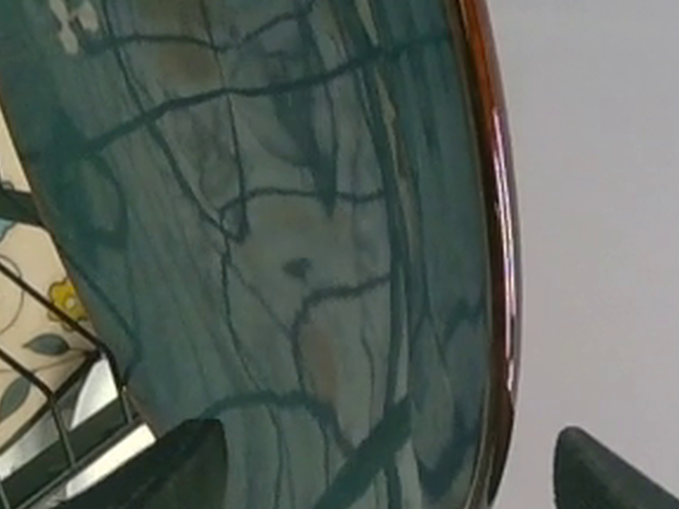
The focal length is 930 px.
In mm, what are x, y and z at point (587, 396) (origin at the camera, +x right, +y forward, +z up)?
(168, 614, -96)

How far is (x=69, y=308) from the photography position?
57.4 centimetres

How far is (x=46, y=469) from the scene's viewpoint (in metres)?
0.549

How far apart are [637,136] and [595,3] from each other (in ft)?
0.240

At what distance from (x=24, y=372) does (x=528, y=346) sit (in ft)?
1.042

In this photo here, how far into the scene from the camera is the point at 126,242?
0.206 m

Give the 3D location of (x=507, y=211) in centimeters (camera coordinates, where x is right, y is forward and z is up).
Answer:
(2.1, 11.4, 0.5)

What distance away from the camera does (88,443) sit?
0.562 m

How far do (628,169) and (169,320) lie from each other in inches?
14.03

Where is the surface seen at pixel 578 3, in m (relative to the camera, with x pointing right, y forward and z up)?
(0.117, 0.458, 0.122)

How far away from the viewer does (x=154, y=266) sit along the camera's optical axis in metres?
0.199

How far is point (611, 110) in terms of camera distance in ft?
1.580

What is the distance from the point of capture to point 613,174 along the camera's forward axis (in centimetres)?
50.4

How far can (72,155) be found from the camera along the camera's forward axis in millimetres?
209

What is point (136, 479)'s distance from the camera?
11.4 cm
